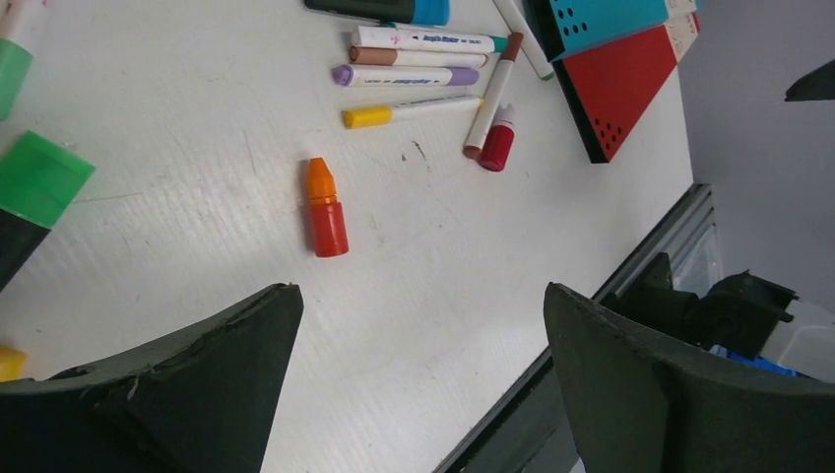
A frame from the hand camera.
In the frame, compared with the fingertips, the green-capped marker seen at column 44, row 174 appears higher.
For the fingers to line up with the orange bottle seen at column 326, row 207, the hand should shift 5.6 centimeters to the left.
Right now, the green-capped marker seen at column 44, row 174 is 15.9 centimeters from the gripper tips.
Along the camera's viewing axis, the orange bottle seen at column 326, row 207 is 25.0 centimeters out.
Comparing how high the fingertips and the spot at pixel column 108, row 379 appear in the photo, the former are higher.
